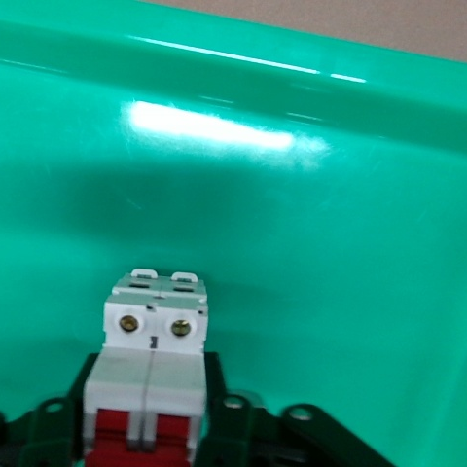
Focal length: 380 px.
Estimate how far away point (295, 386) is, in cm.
17.8
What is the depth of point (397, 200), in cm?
15.8
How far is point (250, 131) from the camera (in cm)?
15.5
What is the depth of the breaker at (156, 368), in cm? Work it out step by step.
Physical size ≈ 3.6 cm
Opposite edges: (94, 367), (205, 369)
Size in the image = √((205 − 94)² + (369 − 367)²) = 111 px
Depth = focal length × physical size / size in the image = 380 × 3.6 / 111 = 12.3 cm
